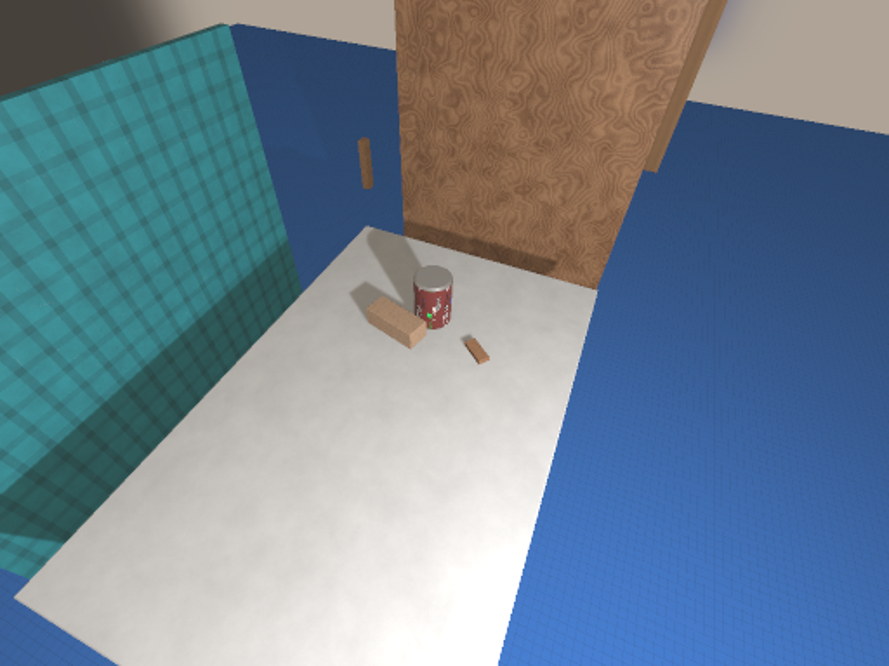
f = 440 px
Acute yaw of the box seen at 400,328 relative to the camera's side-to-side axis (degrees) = 38°
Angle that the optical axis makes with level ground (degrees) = 48°
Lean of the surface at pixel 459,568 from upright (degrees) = 90°
